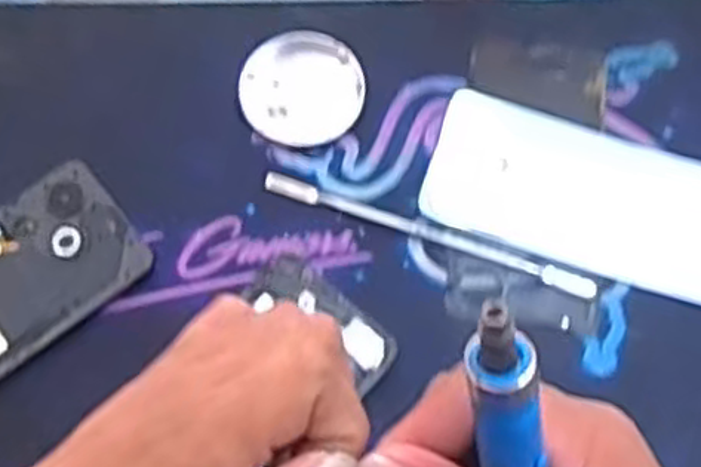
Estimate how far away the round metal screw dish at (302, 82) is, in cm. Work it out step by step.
Edge pixels: (237, 88), (366, 88)
True span across the view ~ 6.9 cm
Span in the image = 366 - 237 = 129 px
Focal length ~ 960 px
Distance from the camera = focal length * true span / span in the image = 960 * 6.9 / 129 = 51.3 cm
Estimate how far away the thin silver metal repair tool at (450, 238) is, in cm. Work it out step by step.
Edge pixels: (264, 177), (598, 292)
True span across the view ~ 17.5 cm
Span in the image = sqrt((598 - 264)**2 + (292 - 177)**2) = 353 px
Distance from the camera = focal length * true span / span in the image = 960 * 17.5 / 353 = 47.6 cm
